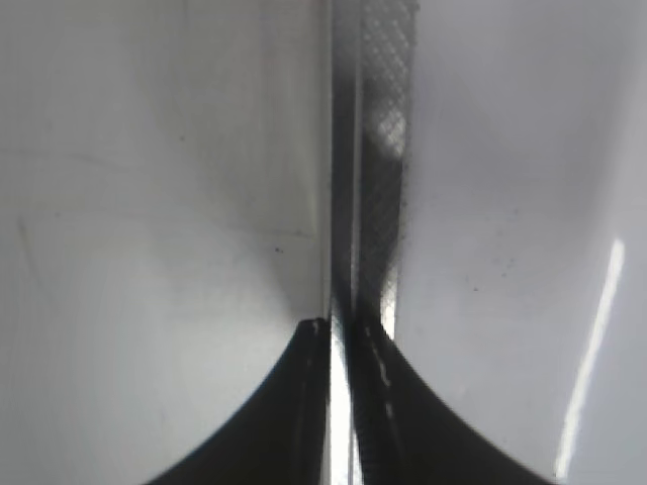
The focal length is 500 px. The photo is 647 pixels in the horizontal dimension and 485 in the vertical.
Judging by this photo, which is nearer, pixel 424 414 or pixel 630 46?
pixel 424 414

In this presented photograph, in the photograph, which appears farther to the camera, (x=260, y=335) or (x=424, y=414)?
(x=260, y=335)

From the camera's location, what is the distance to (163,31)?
11.0 centimetres

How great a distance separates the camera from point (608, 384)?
0.15 m

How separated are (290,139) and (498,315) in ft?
0.25

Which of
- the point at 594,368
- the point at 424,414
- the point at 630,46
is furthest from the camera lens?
the point at 594,368

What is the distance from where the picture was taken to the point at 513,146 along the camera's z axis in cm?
12.3

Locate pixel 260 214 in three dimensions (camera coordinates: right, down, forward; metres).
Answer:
(-0.016, -0.003, 0.129)

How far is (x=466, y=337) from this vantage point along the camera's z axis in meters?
0.14

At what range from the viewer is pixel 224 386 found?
14.5 cm

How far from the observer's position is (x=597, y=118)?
122 millimetres

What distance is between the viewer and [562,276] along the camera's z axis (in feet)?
0.46

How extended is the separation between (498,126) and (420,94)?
0.02 metres

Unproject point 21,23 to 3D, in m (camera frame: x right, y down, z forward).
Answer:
(-0.065, -0.043, 0.107)

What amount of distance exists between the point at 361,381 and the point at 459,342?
5.2 centimetres

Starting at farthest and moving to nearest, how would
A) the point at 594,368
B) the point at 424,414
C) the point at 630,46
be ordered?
the point at 594,368 > the point at 630,46 > the point at 424,414

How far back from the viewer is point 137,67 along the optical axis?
112mm

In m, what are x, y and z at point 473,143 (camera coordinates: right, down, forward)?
(0.037, -0.020, 0.121)

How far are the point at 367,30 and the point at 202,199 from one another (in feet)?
0.18

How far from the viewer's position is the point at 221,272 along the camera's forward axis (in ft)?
0.44

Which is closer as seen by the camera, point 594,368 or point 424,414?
point 424,414

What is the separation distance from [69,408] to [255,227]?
0.253 ft

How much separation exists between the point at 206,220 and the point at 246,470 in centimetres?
7.5
